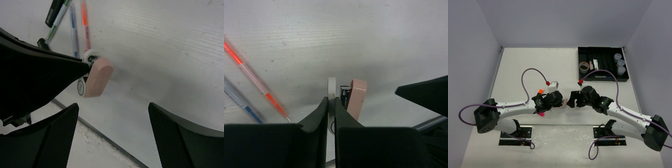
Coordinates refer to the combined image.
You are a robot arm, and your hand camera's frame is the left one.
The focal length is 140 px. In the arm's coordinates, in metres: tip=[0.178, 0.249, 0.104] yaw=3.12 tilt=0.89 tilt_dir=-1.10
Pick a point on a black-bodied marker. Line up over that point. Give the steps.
Black-bodied marker: at (54, 12)
Going straight down, the gripper lands at: (142, 91)
Gap right in the picture ≈ -0.188 m
Gap up in the picture ≈ 0.155 m
Picture right, in the arm's axes = (cos(yaw), sin(yaw)) = (cos(3.12), sin(3.12)) = (-1.000, 0.022)
Picture up, in the arm's axes = (-sin(yaw), cos(yaw)) = (-0.022, -1.000)
Move = gap right × picture right + gap up × picture up = -0.188 × (-1.000, 0.022) + 0.155 × (-0.022, -1.000) = (0.185, -0.159) m
Goal = tip + move = (0.178, 0.249) + (0.185, -0.159) = (0.363, 0.090) m
Length of the move = √(0.185² + (-0.159)²) = 0.244 m
Already lined up (within 0.02 m)? 0.244 ≥ 0.02, so no
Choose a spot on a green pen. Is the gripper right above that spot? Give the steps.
Green pen: at (58, 23)
Going straight down, the gripper lands at: (142, 91)
Gap right in the picture ≈ -0.191 m
Gap up in the picture ≈ 0.137 m
Picture right, in the arm's axes = (cos(yaw), sin(yaw)) = (cos(3.12), sin(3.12)) = (-1.000, 0.022)
Picture up, in the arm's axes = (-sin(yaw), cos(yaw)) = (-0.022, -1.000)
Move = gap right × picture right + gap up × picture up = -0.191 × (-1.000, 0.022) + 0.137 × (-0.022, -1.000) = (0.188, -0.141) m
Goal = tip + move = (0.178, 0.249) + (0.188, -0.141) = (0.366, 0.108) m
Length of the move = √(0.188² + (-0.141)²) = 0.235 m
Lined up (within 0.02 m)? 0.235 ≥ 0.02, so no
